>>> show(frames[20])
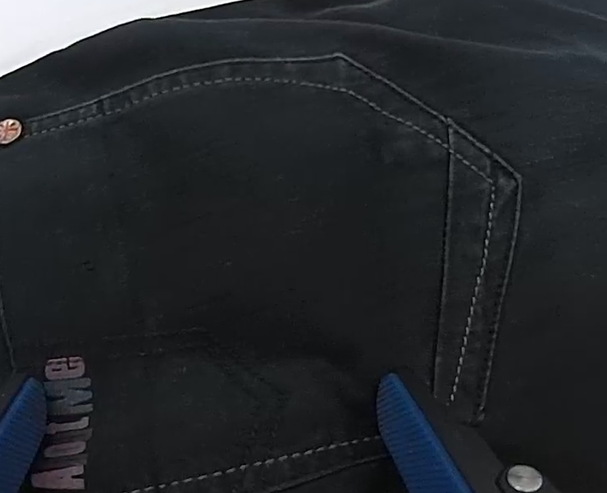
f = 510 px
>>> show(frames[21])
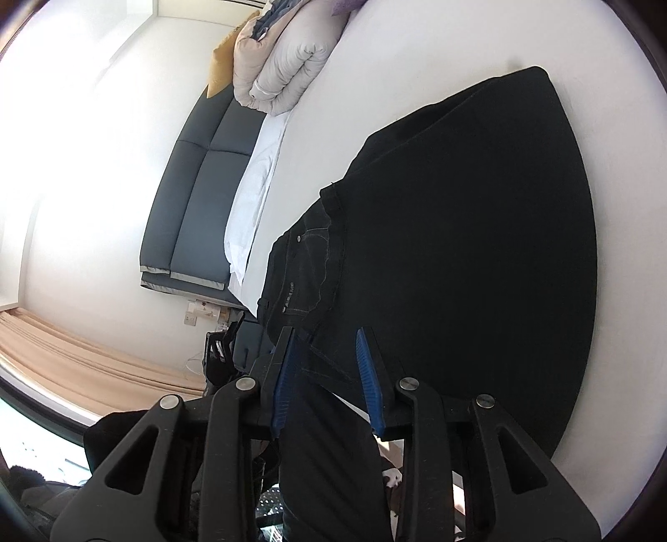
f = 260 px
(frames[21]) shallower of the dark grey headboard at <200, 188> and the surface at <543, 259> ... the surface at <543, 259>
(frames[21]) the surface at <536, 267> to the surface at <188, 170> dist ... 1943 mm
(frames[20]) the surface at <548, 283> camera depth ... 134 mm
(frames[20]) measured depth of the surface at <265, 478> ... 110 mm
